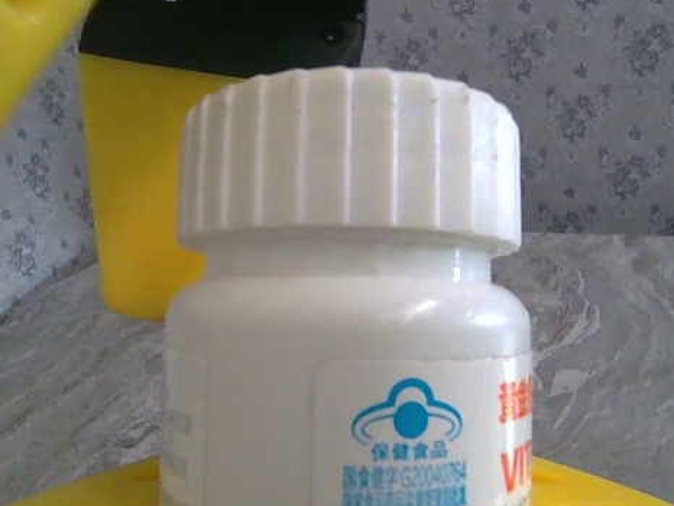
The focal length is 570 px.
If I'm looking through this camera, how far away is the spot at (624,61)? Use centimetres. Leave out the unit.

55.9

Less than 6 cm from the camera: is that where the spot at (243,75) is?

no

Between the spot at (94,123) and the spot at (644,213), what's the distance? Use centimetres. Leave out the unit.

63.2

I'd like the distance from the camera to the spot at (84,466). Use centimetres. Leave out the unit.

36.6

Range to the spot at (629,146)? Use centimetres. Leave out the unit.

59.4

